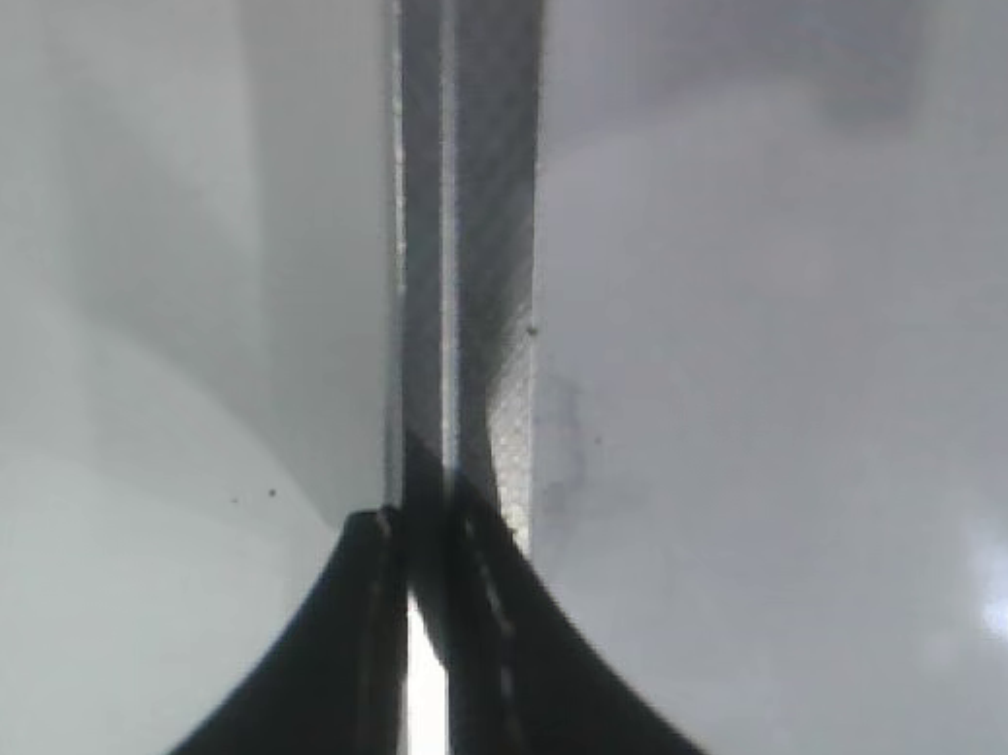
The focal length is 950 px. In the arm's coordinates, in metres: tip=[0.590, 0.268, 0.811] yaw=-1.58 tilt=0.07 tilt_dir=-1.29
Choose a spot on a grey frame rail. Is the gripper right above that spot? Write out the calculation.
Grey frame rail: at (467, 247)
Going straight down, the gripper lands at: (423, 565)
Offset right in the image ≈ 0.005 m
Offset up in the image ≈ 0.045 m
Image right, in the arm's axes = (cos(yaw), sin(yaw)) = (cos(-1.58), sin(-1.58)) = (-0.009, -1.000)
Image up, in the arm's axes = (-sin(yaw), cos(yaw)) = (1.000, -0.009)
Move = offset right × image right + offset up × image up = 0.005 × (-0.009, -1.000) + 0.045 × (1.000, -0.009) = (0.045, -0.005) m
Target = tip + move = (0.590, 0.268) + (0.045, -0.005) = (0.635, 0.263) m
Distance to move = √(0.045² + (-0.005)²) = 0.045 m
Lined up (within 0.02 m)? 0.045 ≥ 0.02, so no
